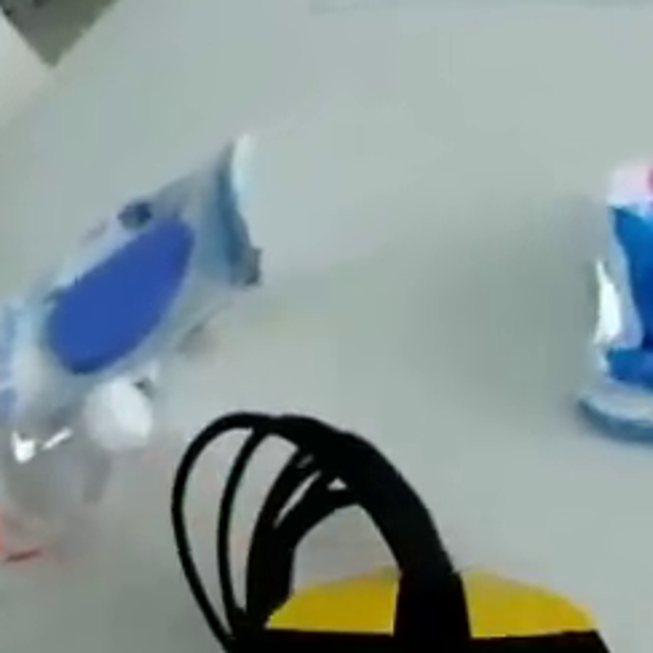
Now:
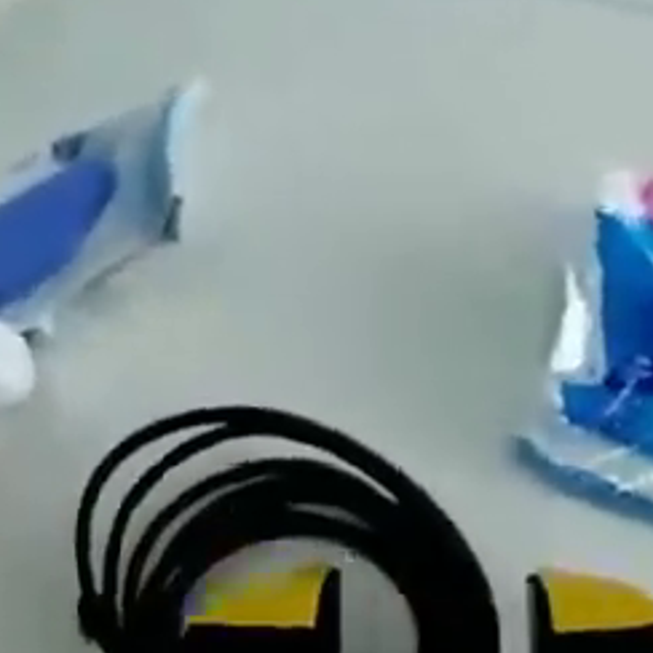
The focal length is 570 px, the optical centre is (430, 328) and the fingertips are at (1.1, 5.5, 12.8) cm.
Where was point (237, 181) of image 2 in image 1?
[299, 220]
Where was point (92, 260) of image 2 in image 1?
[186, 313]
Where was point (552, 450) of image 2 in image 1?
[607, 406]
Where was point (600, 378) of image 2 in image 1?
[638, 342]
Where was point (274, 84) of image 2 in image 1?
[314, 128]
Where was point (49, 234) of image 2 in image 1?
[139, 295]
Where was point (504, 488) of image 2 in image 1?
[566, 444]
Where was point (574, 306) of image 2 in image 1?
[605, 287]
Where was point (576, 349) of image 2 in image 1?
[613, 322]
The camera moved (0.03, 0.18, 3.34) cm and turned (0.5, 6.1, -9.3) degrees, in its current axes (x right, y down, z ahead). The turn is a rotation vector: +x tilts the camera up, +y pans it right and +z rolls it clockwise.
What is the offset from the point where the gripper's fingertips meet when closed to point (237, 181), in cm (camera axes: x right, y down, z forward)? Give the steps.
In image 1: (299, 220)
Lens distortion: too large to triangulate
Depth ≈ 22.6 cm
Right of the camera ≈ -8.2 cm
Down from the camera ≈ -6.2 cm
From the fingertips = (right, down, depth) − fingertips = (-8.2, -6.2, 22.6) − (1.1, 5.5, 12.8) = (-9.3, -11.7, 9.8) cm
Would the fingertips close on that exact spot? no
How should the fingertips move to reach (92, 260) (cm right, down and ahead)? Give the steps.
In image 1: (186, 313)
Lens distortion: too large to triangulate
Depth ≈ 20.2 cm
Right of the camera ≈ -13.8 cm
Down from the camera ≈ -2.7 cm
From the fingertips = (right, down, depth) − fingertips = (-13.8, -2.7, 20.2) − (1.1, 5.5, 12.8) = (-14.9, -8.2, 7.4) cm
Would the fingertips close on that exact spot? no
